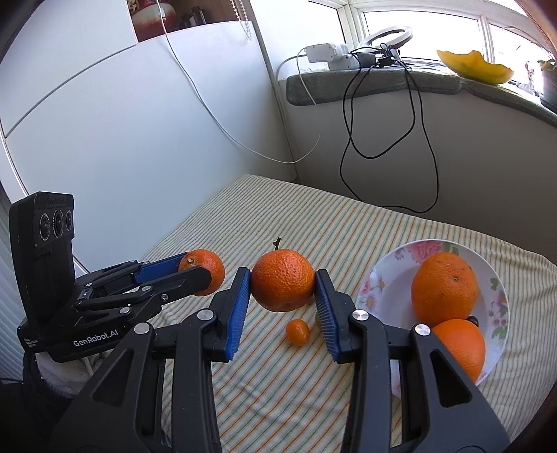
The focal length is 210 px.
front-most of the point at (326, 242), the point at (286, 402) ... The point at (286, 402).
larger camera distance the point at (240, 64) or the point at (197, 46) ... The point at (240, 64).
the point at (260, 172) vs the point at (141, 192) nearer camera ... The point at (141, 192).
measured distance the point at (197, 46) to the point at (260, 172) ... 369 mm.
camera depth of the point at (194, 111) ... 381 mm.
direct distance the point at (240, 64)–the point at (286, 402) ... 618 mm.
